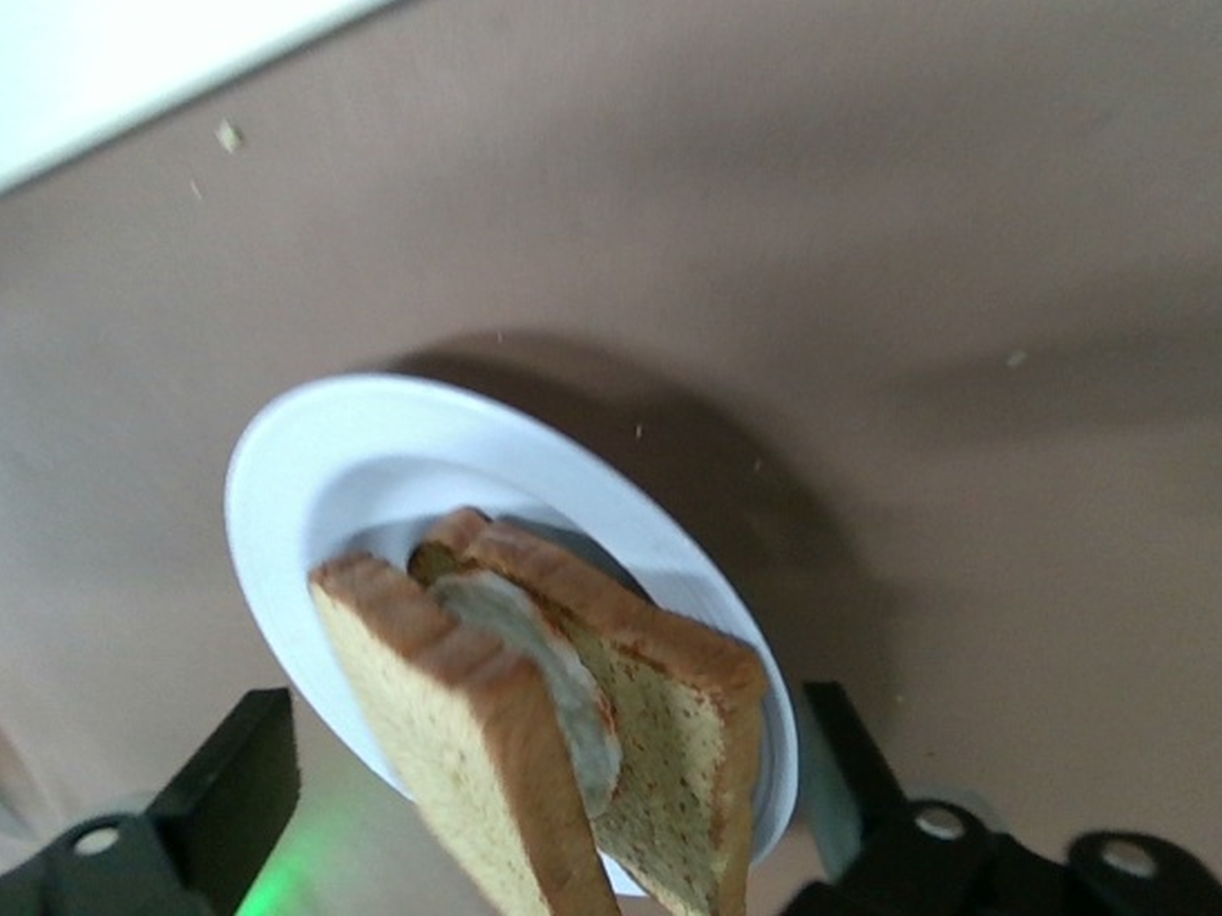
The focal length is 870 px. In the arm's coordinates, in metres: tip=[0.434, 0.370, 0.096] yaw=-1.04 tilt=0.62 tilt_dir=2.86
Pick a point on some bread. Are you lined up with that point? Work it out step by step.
Bread: at (454, 702)
Going straight down, the gripper lands at: (728, 436)
Error right in the image ≈ -0.031 m
Error up in the image ≈ -0.029 m
Image right, in the arm's axes = (cos(yaw), sin(yaw)) = (cos(-1.04), sin(-1.04)) = (0.506, -0.862)
Image up, in the arm's axes = (-sin(yaw), cos(yaw)) = (0.862, 0.506)
Move = error right × image right + error up × image up = -0.031 × (0.506, -0.862) + (-0.029) × (0.862, 0.506) = (-0.041, 0.012) m
Goal = tip + move = (0.434, 0.370) + (-0.041, 0.012) = (0.393, 0.382) m
Distance to move = √((-0.041)² + 0.012²) = 0.043 m
Lined up (within 0.02 m)? 0.043 ≥ 0.02, so no
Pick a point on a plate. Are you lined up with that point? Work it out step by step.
Plate: at (349, 459)
Going straight down, the gripper lands at: (728, 436)
Error right in the image ≈ -0.115 m
Error up in the image ≈ -0.025 m
Image right, in the arm's axes = (cos(yaw), sin(yaw)) = (cos(-1.04), sin(-1.04)) = (0.506, -0.862)
Image up, in the arm's axes = (-sin(yaw), cos(yaw)) = (0.862, 0.506)
Move = error right × image right + error up × image up = -0.115 × (0.506, -0.862) + (-0.025) × (0.862, 0.506) = (-0.080, 0.086) m
Goal = tip + move = (0.434, 0.370) + (-0.080, 0.086) = (0.354, 0.456) m
Distance to move = √((-0.080)² + 0.086²) = 0.117 m
Lined up (within 0.02 m)? 0.117 ≥ 0.02, so no
